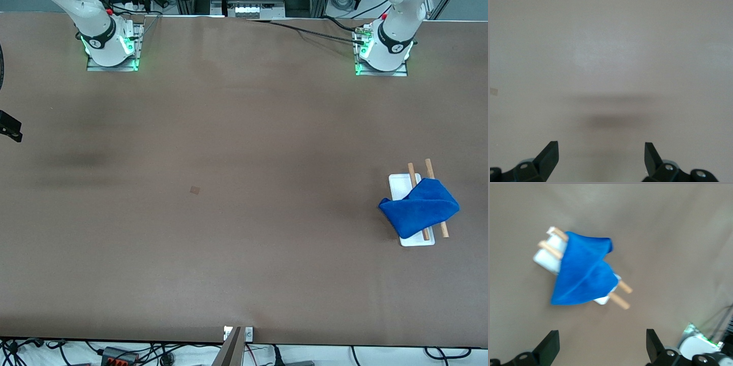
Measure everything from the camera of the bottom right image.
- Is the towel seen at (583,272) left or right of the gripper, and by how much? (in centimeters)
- About 4.9 centimeters to the left, I think.
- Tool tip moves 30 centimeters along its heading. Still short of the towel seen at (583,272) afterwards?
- No
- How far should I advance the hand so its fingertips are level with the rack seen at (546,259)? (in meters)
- The rack seen at (546,259): 0.235 meters.
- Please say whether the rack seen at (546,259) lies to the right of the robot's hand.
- No
